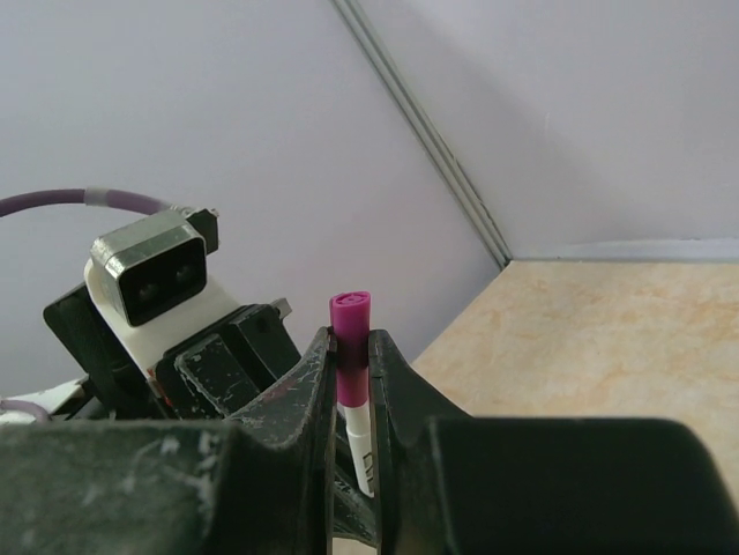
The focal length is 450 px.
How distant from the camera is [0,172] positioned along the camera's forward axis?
642 mm

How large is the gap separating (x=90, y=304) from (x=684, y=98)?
2.104 ft

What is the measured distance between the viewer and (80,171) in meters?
0.681

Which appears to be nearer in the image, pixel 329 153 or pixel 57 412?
pixel 57 412

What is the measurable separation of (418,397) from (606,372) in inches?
21.52

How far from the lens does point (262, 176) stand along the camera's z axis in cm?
79.3

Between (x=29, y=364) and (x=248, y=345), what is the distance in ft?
2.106

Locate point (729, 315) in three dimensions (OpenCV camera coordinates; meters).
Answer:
(0.414, 0.039, 0.515)

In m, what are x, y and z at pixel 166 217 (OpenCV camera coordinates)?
(-0.092, -0.029, 0.204)

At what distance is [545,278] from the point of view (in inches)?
32.04

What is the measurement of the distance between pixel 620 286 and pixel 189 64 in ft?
2.509

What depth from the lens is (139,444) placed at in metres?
0.033

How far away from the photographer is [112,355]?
0.870ft

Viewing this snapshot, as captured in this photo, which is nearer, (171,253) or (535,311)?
(171,253)

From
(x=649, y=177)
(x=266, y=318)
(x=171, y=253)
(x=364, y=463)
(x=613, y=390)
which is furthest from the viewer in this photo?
(x=649, y=177)

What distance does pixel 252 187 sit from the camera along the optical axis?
786 millimetres

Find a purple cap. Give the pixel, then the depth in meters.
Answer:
[350,341], 0.143 meters

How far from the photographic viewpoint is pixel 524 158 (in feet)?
2.586
